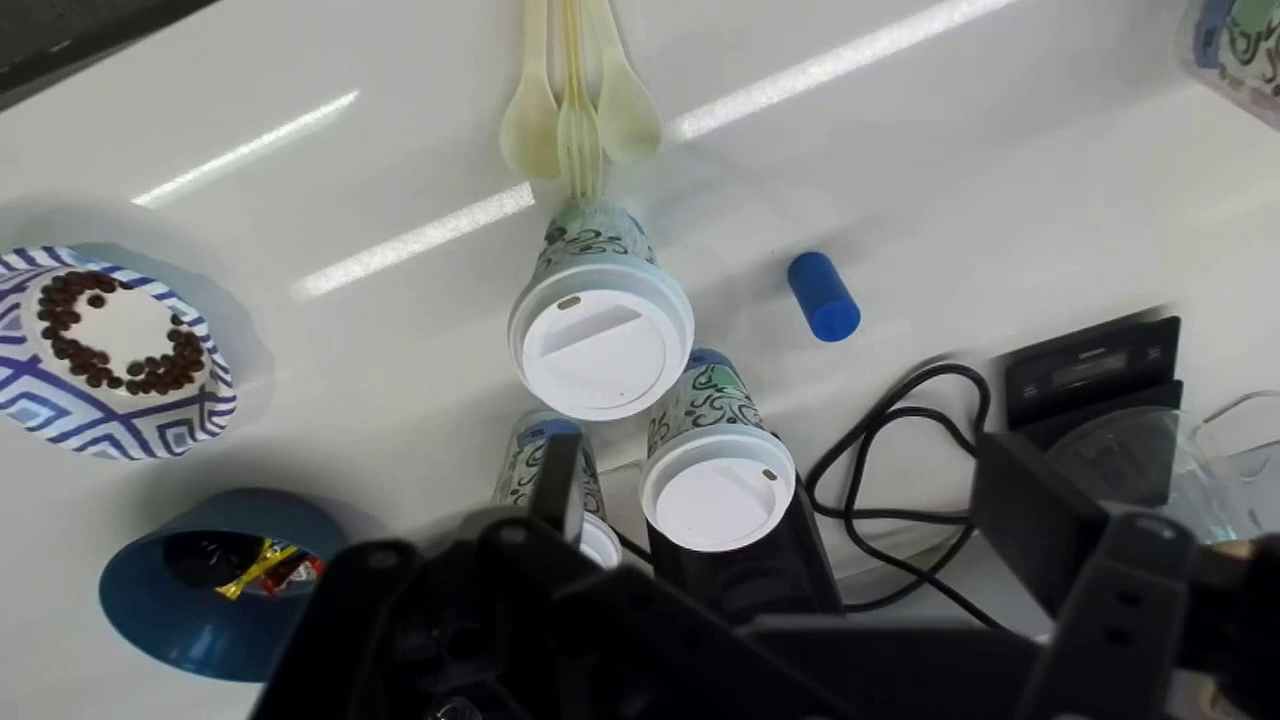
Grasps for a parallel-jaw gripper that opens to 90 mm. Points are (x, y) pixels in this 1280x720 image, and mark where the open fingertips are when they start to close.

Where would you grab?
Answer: [[784, 313], [860, 274]]

